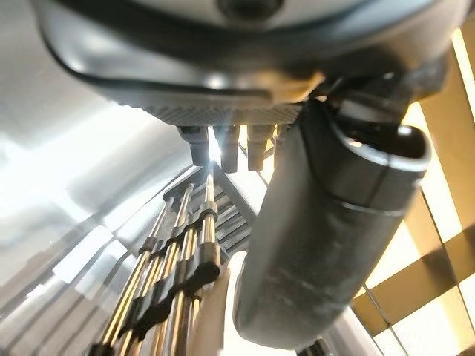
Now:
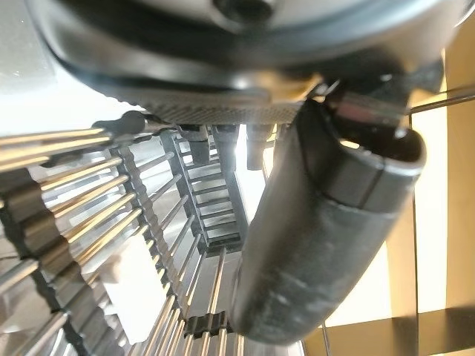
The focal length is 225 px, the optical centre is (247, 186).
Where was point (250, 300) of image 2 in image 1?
on the gripper
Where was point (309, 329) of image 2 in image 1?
on the gripper
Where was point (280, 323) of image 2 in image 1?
on the gripper
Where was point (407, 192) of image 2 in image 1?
on the gripper
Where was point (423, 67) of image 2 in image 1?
on the gripper
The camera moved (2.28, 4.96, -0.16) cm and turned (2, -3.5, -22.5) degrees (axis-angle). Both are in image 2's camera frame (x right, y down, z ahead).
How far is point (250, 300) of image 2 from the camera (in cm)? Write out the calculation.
In image 1: it moves with the camera, so can't triangulate
Depth ~ 7.4 cm
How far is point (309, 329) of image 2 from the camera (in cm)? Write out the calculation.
In image 1: it moves with the camera, so can't triangulate
Depth ~ 7.3 cm
